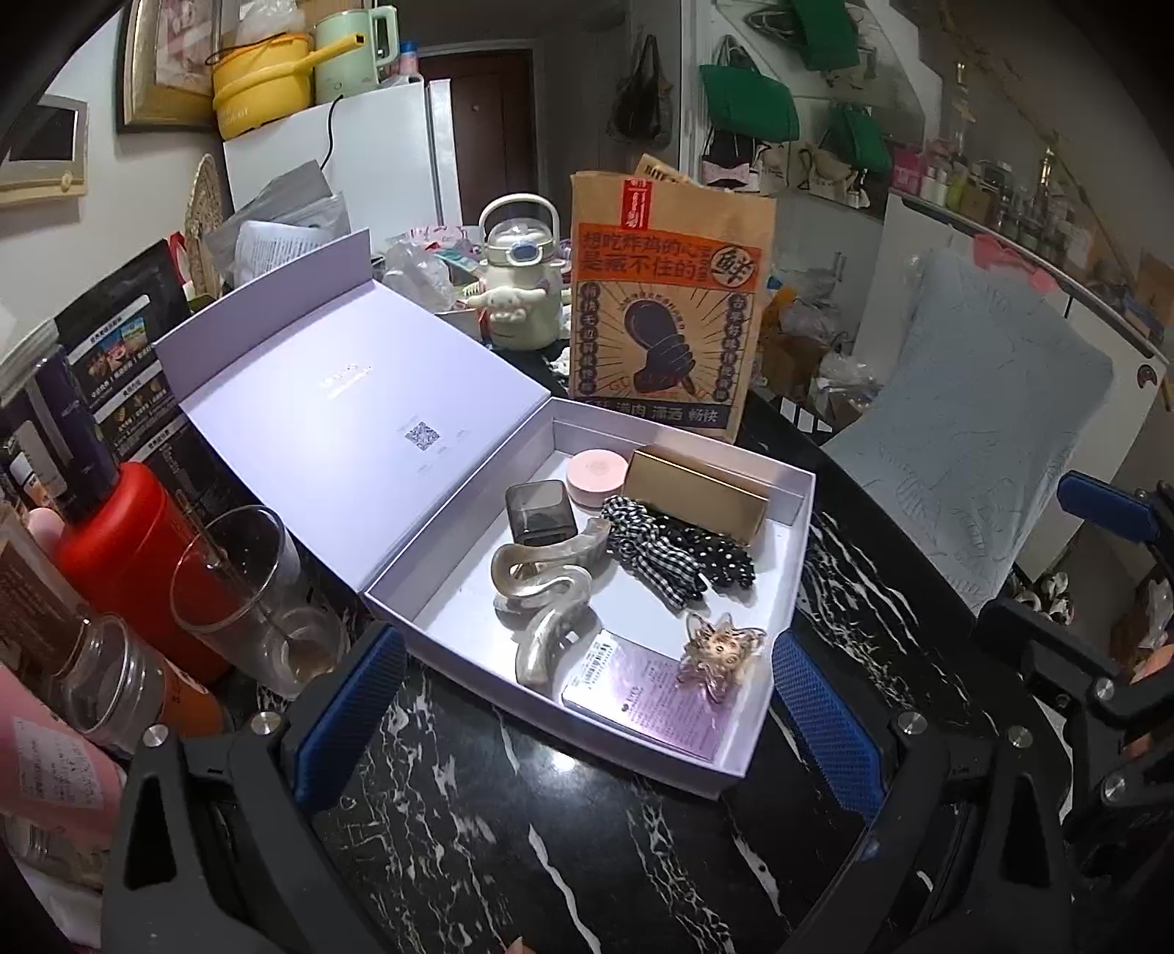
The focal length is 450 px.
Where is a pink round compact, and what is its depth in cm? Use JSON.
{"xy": [596, 469], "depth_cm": 35.3}
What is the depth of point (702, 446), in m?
0.33
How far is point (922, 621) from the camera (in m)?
0.27
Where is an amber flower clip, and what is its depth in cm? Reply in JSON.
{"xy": [722, 651], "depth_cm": 22.2}
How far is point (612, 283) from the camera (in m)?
0.31
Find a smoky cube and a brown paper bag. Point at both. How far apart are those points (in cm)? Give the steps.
Smoky cube: at (540, 505), depth ≈ 30.6 cm
Brown paper bag: at (660, 323), depth ≈ 33.0 cm
Difference in the image plane ≈ 16.7 cm
Depth difference = 33.0 - 30.6 = 2.4 cm
Distance = √(difference in the image plane² + depth difference²) = √(16.7² + 2.4²) = 16.9 cm
